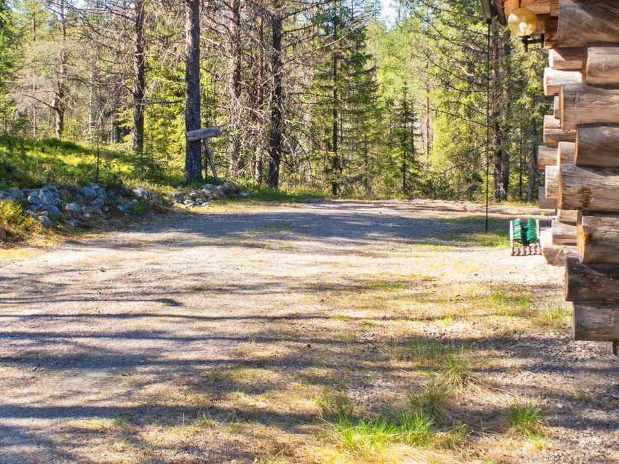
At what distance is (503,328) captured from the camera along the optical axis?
251 inches

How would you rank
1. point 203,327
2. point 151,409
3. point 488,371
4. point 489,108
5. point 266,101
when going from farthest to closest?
point 489,108 → point 266,101 → point 203,327 → point 488,371 → point 151,409

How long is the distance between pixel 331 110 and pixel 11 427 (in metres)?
24.4

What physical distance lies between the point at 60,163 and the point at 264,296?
9731 millimetres

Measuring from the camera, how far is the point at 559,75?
6305 millimetres

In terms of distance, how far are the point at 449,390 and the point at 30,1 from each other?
86.8 ft

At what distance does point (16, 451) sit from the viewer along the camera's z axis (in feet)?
12.6

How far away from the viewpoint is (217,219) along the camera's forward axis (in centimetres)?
1317

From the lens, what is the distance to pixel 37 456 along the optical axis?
3.80 m

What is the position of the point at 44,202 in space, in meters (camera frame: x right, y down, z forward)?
(-3.96, -0.44, 11.42)

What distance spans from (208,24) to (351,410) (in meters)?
17.1

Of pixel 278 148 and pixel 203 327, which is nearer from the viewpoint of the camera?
pixel 203 327

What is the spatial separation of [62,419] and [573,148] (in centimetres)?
365

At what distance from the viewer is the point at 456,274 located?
28.8 feet

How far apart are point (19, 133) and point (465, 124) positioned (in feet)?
60.0

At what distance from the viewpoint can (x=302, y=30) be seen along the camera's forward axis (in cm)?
2096

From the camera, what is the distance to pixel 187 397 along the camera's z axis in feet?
15.4

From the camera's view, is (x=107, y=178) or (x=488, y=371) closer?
(x=488, y=371)

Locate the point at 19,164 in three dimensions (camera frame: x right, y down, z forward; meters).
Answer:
(-5.25, -1.21, 13.79)

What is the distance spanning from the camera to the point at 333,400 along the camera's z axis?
15.3 ft

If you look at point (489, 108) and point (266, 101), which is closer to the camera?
point (266, 101)

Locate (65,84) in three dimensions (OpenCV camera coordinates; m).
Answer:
(-9.00, -5.44, 28.11)

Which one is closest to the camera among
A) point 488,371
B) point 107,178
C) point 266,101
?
point 488,371
